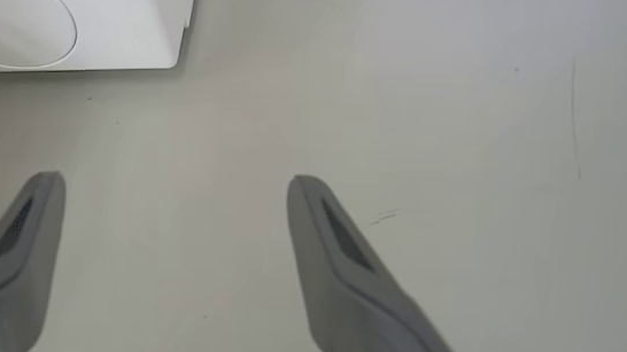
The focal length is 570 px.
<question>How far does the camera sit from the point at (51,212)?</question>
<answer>85 mm</answer>
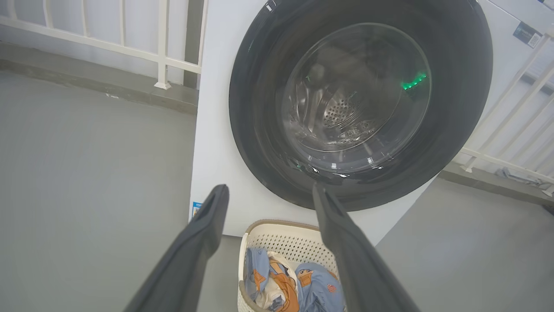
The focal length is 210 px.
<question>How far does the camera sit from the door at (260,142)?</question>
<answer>416 mm</answer>
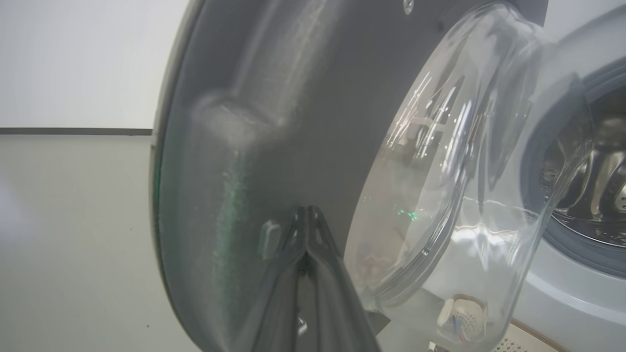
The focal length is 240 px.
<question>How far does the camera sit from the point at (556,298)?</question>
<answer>402 mm</answer>
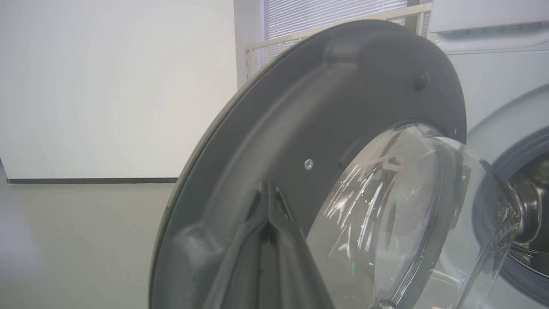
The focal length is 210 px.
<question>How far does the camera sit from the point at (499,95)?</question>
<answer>302 mm</answer>
